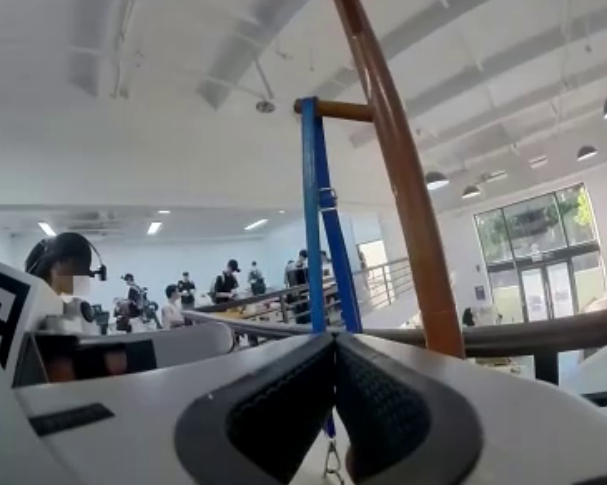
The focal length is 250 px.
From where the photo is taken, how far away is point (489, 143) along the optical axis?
435.9cm

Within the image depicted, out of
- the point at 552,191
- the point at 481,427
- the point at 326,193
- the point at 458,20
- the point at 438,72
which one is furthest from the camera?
the point at 552,191

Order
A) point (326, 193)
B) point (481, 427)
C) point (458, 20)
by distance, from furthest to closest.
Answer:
1. point (458, 20)
2. point (326, 193)
3. point (481, 427)

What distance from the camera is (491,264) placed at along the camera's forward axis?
18.271 ft

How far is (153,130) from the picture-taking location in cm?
283.6

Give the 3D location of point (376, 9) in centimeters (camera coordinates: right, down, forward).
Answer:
(74.2, -257.6, 201.3)

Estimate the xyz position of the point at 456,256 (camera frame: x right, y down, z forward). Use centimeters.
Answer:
(401.5, 44.3, 591.4)

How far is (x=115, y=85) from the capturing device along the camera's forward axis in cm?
214.5

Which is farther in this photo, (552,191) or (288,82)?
(552,191)

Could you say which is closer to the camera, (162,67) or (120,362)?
(120,362)

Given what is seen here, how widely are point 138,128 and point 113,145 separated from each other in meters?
0.37

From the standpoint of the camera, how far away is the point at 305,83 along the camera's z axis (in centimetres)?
310.2

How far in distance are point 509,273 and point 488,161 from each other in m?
2.94

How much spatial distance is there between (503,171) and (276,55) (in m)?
5.54

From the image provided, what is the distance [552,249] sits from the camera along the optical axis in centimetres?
435.6

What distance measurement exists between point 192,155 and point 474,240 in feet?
21.46

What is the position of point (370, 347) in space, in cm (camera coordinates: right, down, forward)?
(2.5, 4.1, 9.2)

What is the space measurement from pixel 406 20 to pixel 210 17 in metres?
2.23

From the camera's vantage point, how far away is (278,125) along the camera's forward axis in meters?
3.90

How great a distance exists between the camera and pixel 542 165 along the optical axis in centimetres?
402.1

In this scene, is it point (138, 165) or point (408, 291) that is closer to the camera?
point (138, 165)

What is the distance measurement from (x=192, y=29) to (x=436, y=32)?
2841 mm

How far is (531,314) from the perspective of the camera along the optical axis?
15.724 feet
